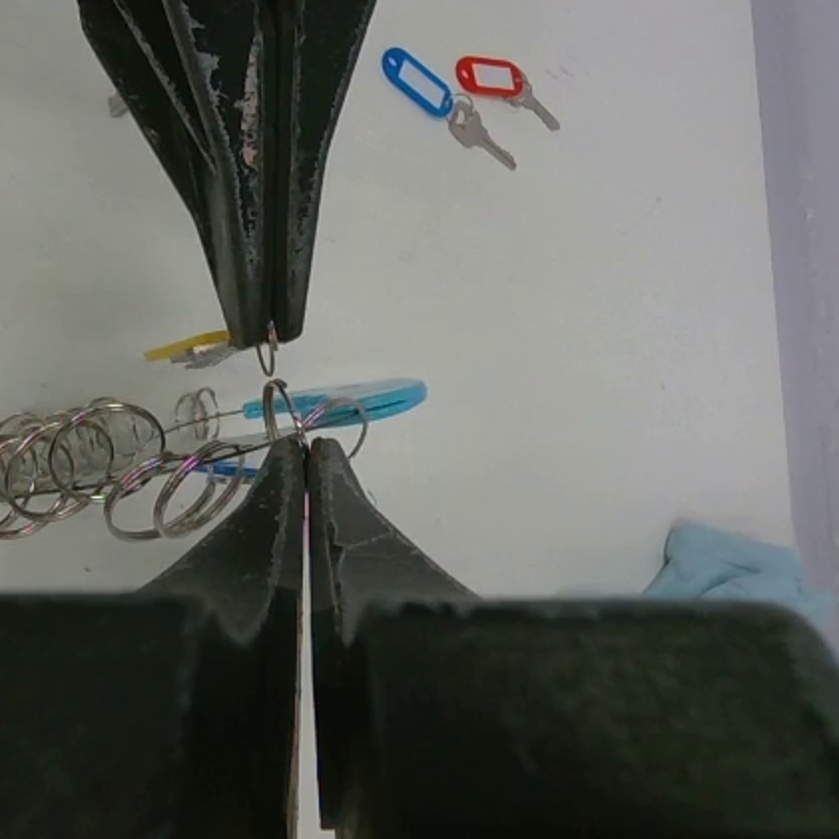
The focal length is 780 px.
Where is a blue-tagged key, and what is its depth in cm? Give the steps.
Position in the image: (409, 74)
Opposite edges: (384, 54), (450, 108)
Size in the image = √((450 - 384)² + (108 - 54)²) = 85 px
Actual size ≈ 4.7 cm
Distance from the camera = focal length × actual size / size in the image = 780 × 4.7 / 85 = 43.1 cm
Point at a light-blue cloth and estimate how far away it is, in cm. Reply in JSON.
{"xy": [710, 562], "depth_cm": 47.0}
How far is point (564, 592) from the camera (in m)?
0.430
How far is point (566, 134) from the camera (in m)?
0.483
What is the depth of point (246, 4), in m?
0.113
